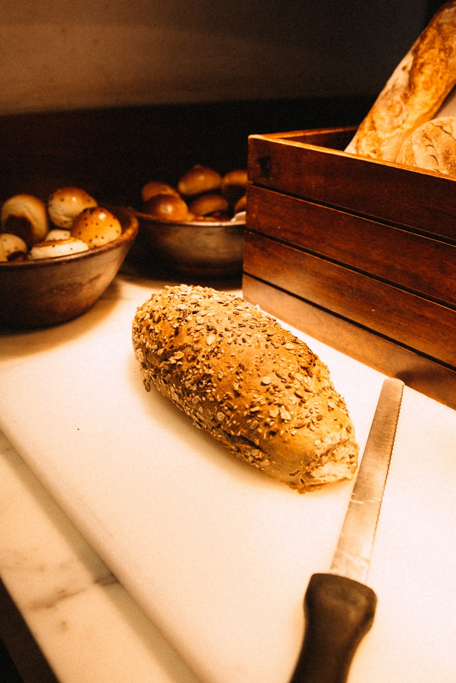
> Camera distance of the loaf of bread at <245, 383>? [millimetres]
about 483 millimetres
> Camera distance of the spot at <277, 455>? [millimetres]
about 462 millimetres
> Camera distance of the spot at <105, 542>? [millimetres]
about 436 millimetres
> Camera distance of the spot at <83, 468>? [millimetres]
about 483 millimetres
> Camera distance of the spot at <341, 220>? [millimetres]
about 578 millimetres
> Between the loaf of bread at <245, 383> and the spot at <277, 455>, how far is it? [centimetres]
about 6.0 centimetres
